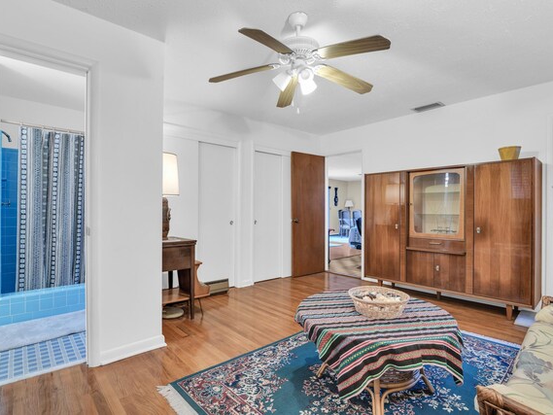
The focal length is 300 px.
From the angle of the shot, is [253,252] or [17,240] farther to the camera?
[253,252]

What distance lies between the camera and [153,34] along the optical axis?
2271 millimetres

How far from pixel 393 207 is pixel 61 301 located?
13.5 ft

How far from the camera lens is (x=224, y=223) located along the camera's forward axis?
417cm

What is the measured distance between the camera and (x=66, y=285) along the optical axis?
3.52m

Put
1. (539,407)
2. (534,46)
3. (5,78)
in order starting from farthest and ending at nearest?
(5,78) > (534,46) > (539,407)

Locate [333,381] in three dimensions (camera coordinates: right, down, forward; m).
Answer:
(0.36, 1.09, 1.88)

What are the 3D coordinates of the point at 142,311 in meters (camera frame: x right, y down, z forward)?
(-1.02, 0.79, 2.27)

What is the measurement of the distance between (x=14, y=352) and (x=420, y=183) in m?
4.32

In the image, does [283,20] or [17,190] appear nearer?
[283,20]

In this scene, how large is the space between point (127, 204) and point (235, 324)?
1480 mm

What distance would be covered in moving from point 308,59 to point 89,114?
1.56 m

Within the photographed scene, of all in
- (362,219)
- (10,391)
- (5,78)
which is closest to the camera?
(10,391)

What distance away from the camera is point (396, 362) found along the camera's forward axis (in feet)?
4.57

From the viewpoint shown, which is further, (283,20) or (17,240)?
(17,240)

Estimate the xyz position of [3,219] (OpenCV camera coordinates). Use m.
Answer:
(-3.04, 0.13, 3.32)

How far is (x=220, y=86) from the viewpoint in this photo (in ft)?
10.5

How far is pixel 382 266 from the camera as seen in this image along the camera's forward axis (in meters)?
3.99

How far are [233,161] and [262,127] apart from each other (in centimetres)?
72

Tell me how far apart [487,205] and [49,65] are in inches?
156

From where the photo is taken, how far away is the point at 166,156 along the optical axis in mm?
2749

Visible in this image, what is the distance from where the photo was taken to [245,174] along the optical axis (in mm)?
4295

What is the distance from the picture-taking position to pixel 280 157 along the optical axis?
479 cm
